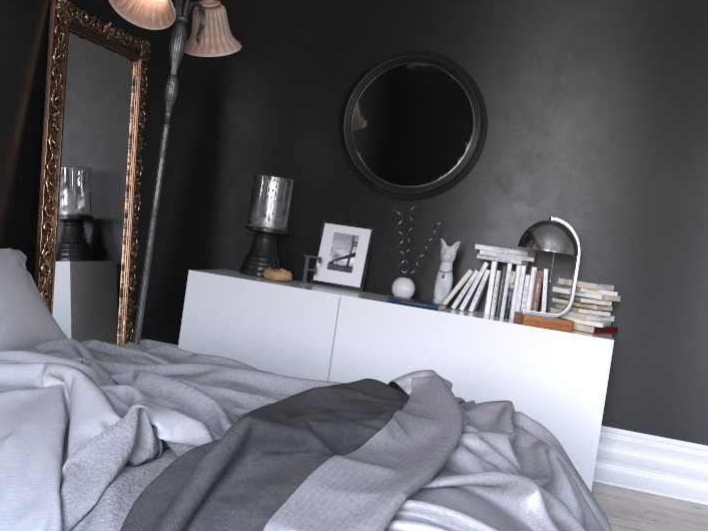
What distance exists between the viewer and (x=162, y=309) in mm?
5918

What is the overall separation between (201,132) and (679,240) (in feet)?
10.0

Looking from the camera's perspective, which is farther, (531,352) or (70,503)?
(531,352)

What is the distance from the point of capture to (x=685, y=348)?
202 inches

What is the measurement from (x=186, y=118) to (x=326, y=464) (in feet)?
14.0

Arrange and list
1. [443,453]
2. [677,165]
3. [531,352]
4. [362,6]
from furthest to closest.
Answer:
[362,6]
[677,165]
[531,352]
[443,453]

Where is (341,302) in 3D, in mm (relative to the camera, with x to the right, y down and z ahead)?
(-67, 203, 4944)

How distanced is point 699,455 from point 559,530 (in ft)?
9.80

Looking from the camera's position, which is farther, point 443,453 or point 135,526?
point 443,453

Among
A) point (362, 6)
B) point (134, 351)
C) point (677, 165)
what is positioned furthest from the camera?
point (362, 6)

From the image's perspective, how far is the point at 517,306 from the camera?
5.02m

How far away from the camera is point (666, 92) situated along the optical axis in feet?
16.9

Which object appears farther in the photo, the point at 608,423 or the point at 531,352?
the point at 608,423

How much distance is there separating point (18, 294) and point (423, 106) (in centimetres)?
299

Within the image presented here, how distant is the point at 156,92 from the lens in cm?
557

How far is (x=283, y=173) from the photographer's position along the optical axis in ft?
18.7

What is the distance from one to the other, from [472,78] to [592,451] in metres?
2.28

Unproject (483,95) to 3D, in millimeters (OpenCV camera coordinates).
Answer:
(786, -1035, 5405)

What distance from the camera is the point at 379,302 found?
490 centimetres

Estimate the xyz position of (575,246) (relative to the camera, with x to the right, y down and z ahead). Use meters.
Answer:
(1.16, -0.10, 4.69)

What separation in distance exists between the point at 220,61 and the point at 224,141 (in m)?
0.53

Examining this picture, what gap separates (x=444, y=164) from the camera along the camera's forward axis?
5.43m

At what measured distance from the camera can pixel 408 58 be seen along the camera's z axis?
17.9 feet
